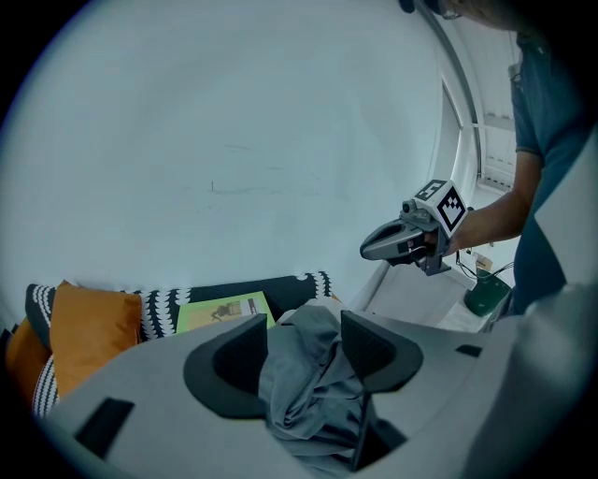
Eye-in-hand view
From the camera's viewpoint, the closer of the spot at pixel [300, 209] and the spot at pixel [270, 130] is the spot at pixel [270, 130].
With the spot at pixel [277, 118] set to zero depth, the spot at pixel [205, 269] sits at 9 cm.
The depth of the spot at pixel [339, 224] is 52 cm.
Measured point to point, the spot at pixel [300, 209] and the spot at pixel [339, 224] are 18 cm apart.
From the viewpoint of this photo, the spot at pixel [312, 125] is 32 cm away.
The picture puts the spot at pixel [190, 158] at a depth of 25 cm.
